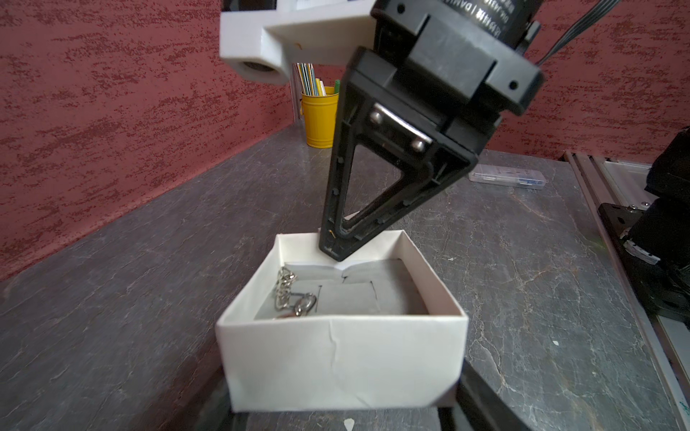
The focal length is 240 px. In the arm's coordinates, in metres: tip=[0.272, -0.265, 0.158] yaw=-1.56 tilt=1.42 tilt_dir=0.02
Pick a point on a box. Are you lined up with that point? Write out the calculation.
Box: pixel (320, 362)
Going straight down, the gripper lands: below the picture
Error right in the picture ~ -0.006 m
Error up in the picture ~ -0.015 m (measured in the arm's xy plane; from this camera angle, the point appears above the landing spot)
Picture right, in the arm's axes = (cos(yaw), sin(yaw)) = (cos(-1.56), sin(-1.56)) = (0.011, -1.000)
Picture up, in the arm's axes = (-sin(yaw), cos(yaw)) = (1.000, 0.011)
Move = error right * picture right + error up * picture up = -0.006 * (0.011, -1.000) + (-0.015) * (1.000, 0.011) = (-0.015, 0.006) m
New position = tip + move = (0.272, -0.265) + (-0.015, 0.006) = (0.257, -0.259) m
Length of the move = sqrt((-0.015)**2 + 0.006**2) = 0.016 m
Lined up (within 0.02 m)? 0.016 < 0.02, so yes
